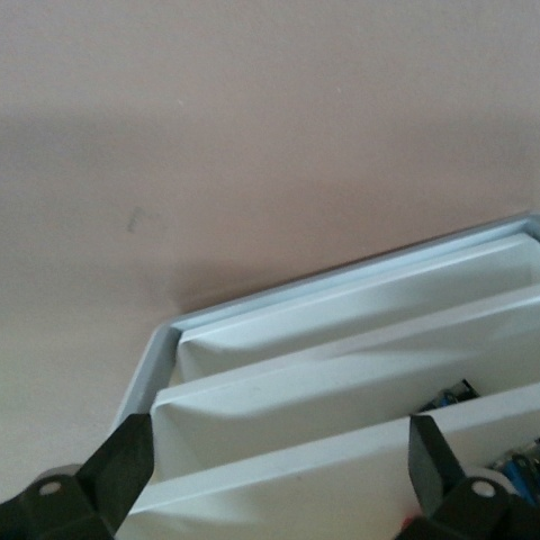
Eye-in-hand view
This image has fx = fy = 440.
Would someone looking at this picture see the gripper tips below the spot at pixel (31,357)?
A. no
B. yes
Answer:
B.
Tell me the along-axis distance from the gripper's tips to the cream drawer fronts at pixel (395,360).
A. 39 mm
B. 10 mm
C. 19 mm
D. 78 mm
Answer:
D.
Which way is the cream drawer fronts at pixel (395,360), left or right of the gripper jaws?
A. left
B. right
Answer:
B.
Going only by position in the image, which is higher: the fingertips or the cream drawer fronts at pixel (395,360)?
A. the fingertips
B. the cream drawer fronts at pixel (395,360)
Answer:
B.
